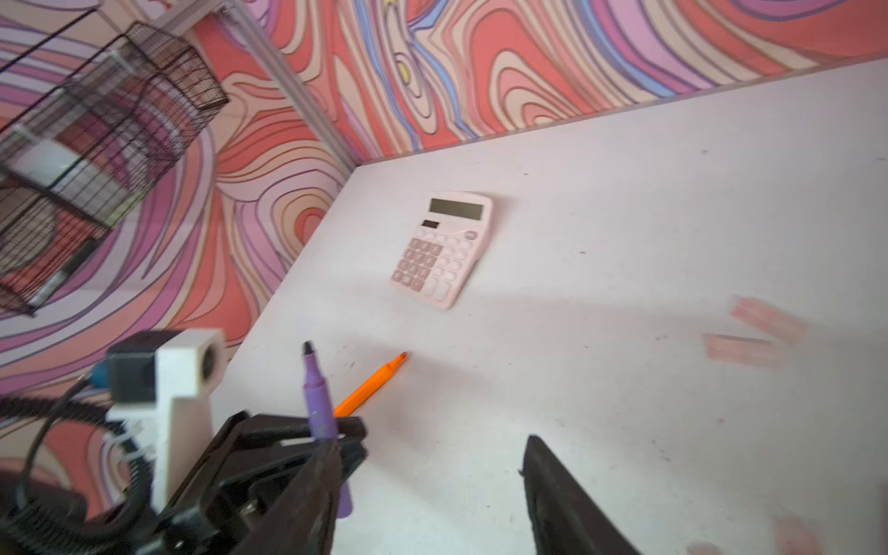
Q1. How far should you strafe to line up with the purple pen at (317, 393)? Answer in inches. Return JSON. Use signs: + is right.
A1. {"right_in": -2.5}

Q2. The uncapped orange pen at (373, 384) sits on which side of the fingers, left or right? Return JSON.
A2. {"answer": "left"}

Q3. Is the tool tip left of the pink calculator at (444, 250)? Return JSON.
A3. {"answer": true}

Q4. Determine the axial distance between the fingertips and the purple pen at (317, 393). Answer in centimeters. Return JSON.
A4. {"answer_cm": 7.8}

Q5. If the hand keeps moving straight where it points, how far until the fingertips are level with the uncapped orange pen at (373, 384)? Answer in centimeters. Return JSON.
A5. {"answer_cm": 21.0}

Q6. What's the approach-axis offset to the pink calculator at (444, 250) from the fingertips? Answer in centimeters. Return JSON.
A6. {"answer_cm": 31.9}

